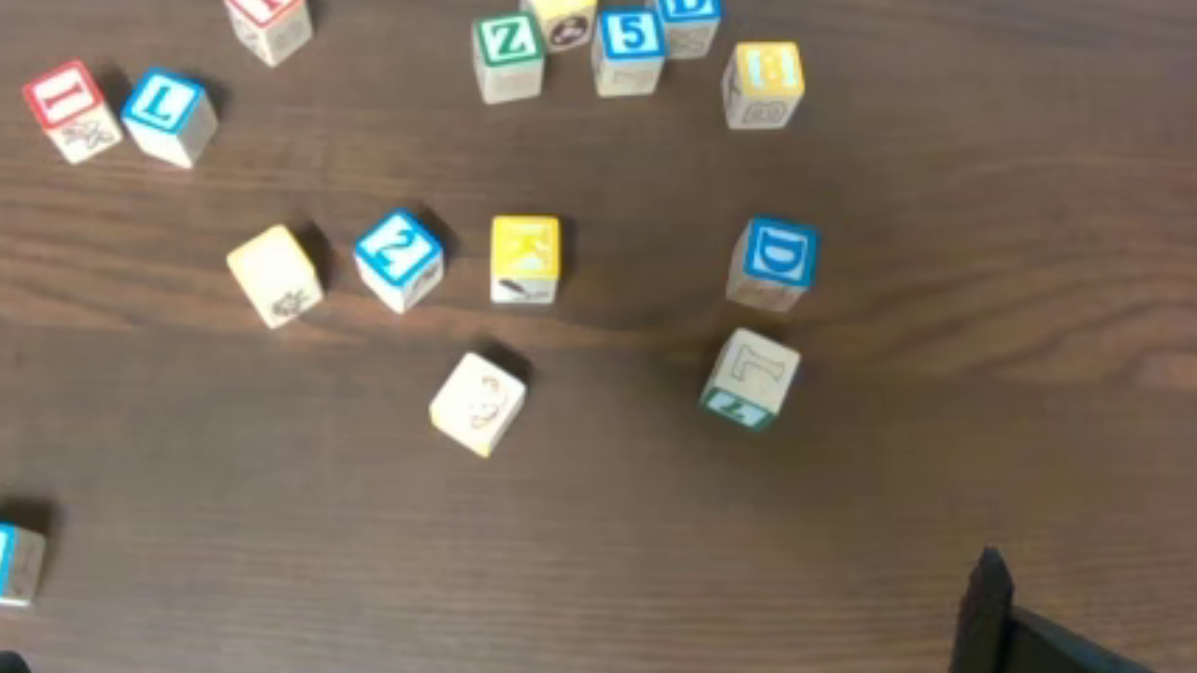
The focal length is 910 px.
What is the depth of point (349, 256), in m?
0.441
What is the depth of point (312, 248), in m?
0.442
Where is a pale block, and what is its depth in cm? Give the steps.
Position in the image: (270, 264)
Edges: (253, 238), (300, 312)
Size in pixels = √((300 - 253)² + (312 - 238)²) = 88 px
True size ≈ 3.9 cm
Distance from the camera = focal length · true size / size in pixels = 910 · 3.9 / 88 = 40.3 cm
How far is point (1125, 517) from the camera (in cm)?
40.6
